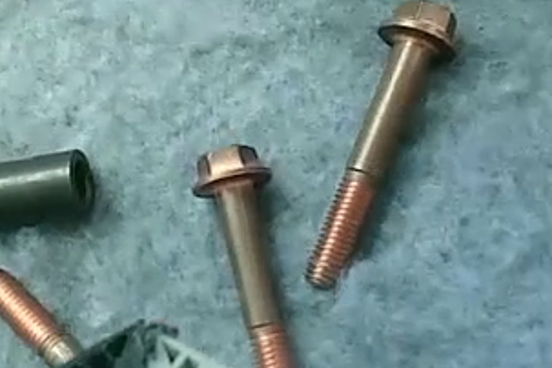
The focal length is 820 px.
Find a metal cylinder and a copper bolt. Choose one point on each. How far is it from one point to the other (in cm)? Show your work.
Metal cylinder: pixel (48, 188), depth ≈ 21.3 cm
Copper bolt: pixel (419, 33), depth ≈ 20.1 cm
Difference in the image plane ≈ 10.0 cm
Depth difference = 21.3 − 20.1 = 1.2 cm
Straight-line distance = √(difference in the image plane² + depth difference²) = √(10.0² + 1.2²) = 10.1 cm
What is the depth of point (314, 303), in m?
0.20
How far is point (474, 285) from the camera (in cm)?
19.7
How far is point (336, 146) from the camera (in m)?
0.21
